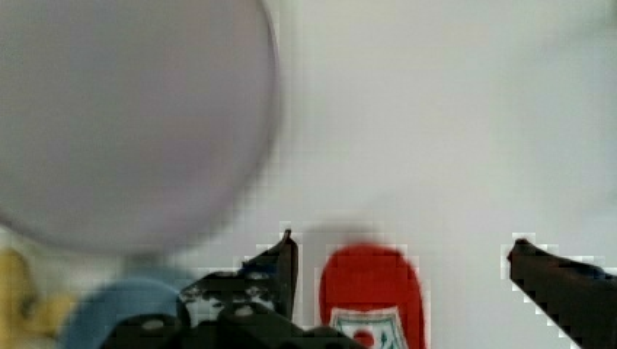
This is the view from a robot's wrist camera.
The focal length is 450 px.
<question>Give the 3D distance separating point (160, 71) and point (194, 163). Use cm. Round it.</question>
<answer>7 centimetres.</answer>
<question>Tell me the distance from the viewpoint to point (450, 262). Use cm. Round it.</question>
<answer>31 centimetres.</answer>
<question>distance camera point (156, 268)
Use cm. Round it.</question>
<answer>32 centimetres.</answer>
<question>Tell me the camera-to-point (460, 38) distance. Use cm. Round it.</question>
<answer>31 centimetres.</answer>
